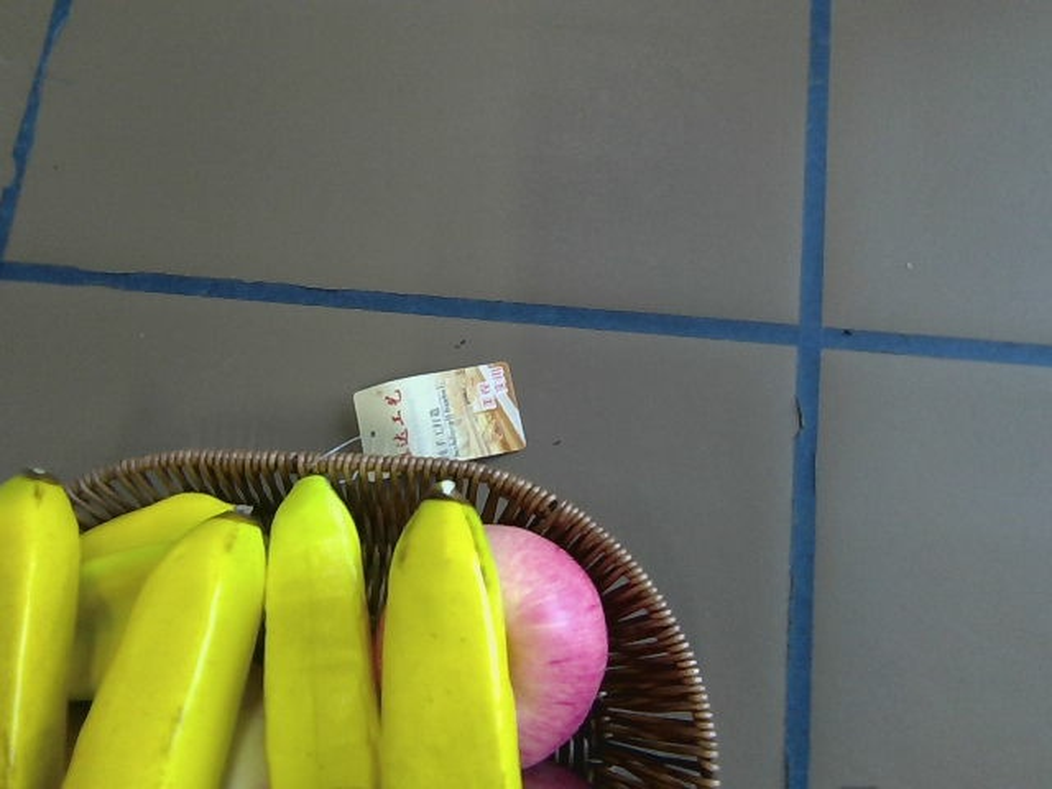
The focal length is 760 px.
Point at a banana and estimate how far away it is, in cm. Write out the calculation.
Pixel: (447, 702)
Edges: (383, 636), (503, 636)
Size in the image = 503 − 383 = 120 px
Real size ≈ 3.6 cm
Depth = focal length × real size ÷ size in the image = 760 × 3.6 ÷ 120 = 22.8 cm
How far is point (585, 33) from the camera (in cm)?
38.7
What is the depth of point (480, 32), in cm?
39.1
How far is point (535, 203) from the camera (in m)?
0.370
